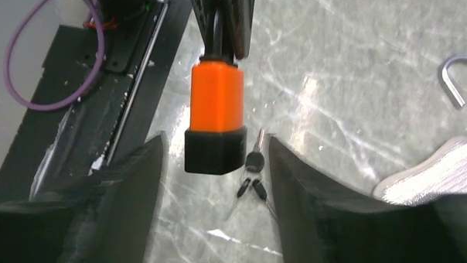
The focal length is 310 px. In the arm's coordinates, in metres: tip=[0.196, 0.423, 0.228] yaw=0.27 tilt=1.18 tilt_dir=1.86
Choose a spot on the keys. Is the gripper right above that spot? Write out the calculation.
Keys: pixel (250, 169)
Where the gripper would land: (214, 144)
Error right in the picture ~ 0.027 m
Error up in the picture ~ 0.010 m (measured in the arm's xy plane; from this camera angle, the point appears below the landing spot)
Picture right, in the arm's axes = (cos(yaw), sin(yaw)) = (cos(0.27), sin(0.27)) = (0.964, 0.267)
Picture up, in the arm's axes = (-sin(yaw), cos(yaw)) = (-0.267, 0.964)
Move = error right * picture right + error up * picture up = 0.027 * (0.964, 0.267) + 0.010 * (-0.267, 0.964) = (0.023, 0.017) m
Goal = tip + move = (0.196, 0.423) + (0.023, 0.017) = (0.219, 0.440) m
Length of the move = sqrt(0.023**2 + 0.017**2) = 0.029 m
Lined up (within 0.02 m)? 0.029 >= 0.02, so no
